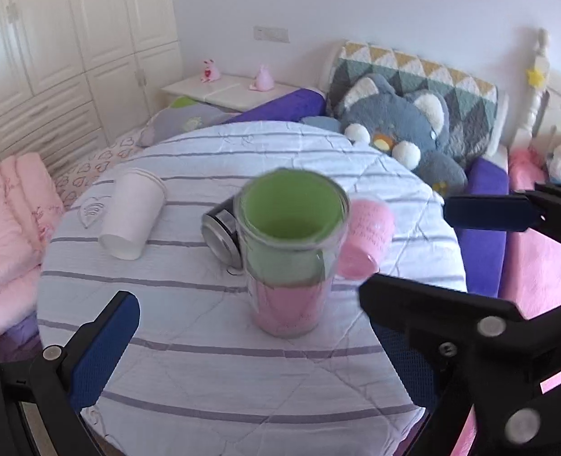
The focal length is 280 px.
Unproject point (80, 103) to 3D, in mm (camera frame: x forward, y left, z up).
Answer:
(1377, 1333, 835)

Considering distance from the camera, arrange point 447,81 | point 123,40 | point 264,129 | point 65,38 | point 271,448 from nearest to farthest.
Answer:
point 271,448 → point 264,129 → point 447,81 → point 65,38 → point 123,40

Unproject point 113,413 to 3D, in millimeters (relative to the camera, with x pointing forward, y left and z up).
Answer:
(166, 136, -163)

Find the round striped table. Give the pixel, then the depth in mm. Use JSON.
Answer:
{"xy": [213, 377], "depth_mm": 203}

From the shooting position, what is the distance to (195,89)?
1.466m

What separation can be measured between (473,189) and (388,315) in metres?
0.734

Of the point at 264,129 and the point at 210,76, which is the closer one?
the point at 264,129

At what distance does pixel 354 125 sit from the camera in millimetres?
872

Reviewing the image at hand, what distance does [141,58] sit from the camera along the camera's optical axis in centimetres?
156.6

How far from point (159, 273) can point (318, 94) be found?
1011 millimetres

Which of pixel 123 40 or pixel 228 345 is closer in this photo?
pixel 228 345

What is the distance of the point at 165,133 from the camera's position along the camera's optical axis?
1.228 m

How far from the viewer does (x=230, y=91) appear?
4.537 ft

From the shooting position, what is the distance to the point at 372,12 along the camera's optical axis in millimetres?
889

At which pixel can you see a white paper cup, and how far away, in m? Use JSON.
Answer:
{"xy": [131, 216], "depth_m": 0.272}

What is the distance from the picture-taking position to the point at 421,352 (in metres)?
0.068

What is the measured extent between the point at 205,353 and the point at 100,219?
9.93 inches

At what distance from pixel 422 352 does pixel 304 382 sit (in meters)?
0.163

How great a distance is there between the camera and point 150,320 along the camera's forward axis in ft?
0.778
